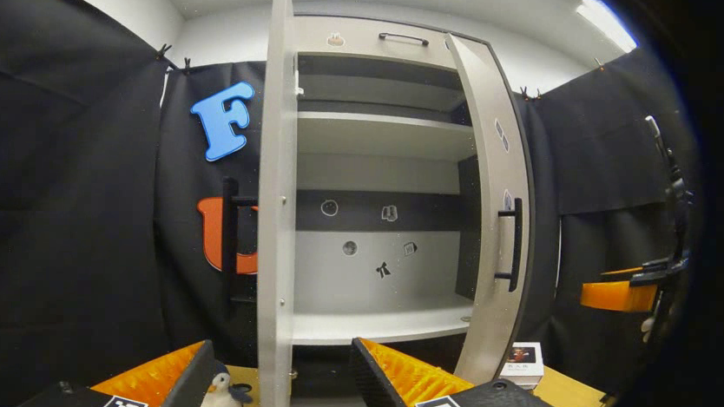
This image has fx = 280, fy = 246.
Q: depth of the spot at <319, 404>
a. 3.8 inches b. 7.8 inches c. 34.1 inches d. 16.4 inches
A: d
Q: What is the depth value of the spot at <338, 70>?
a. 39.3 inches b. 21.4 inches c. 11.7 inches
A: b
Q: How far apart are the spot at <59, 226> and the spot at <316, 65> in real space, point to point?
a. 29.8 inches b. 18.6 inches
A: a
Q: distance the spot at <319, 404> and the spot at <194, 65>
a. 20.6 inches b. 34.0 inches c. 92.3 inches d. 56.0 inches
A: d
